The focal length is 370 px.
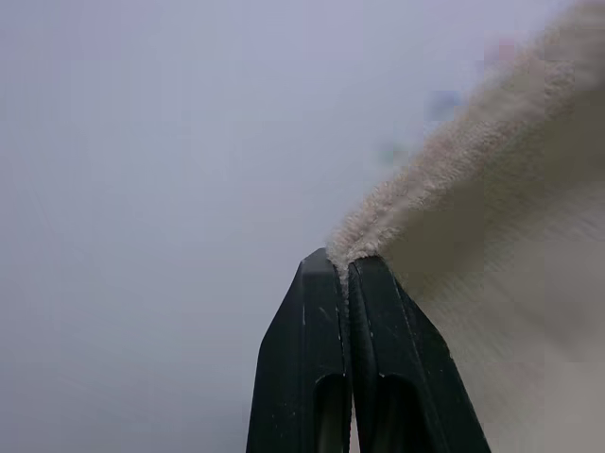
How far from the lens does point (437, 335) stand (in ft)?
0.231

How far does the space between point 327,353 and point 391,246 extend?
0.114 feet

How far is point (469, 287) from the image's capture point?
0.110m

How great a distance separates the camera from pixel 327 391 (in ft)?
0.203

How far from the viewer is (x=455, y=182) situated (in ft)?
0.288

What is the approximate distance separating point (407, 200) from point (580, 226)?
0.198 feet

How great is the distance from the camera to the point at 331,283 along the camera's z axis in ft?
0.258

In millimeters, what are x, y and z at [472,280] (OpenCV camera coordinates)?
(50, 16, 109)

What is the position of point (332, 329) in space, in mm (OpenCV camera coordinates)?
(5, 19, 68)

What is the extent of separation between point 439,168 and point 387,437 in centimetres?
6.3

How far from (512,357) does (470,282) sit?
0.098 feet

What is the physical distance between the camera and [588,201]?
0.103m

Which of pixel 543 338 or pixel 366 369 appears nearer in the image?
pixel 366 369

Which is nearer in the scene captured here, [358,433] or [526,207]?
[358,433]

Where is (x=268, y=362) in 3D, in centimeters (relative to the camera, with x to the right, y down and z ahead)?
(-0.6, 2.4, 6.6)

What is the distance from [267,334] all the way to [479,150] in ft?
0.222

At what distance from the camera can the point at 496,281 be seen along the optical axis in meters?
0.110

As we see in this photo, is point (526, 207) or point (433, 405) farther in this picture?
point (526, 207)

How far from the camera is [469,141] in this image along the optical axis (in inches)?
3.64

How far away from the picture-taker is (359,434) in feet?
0.237
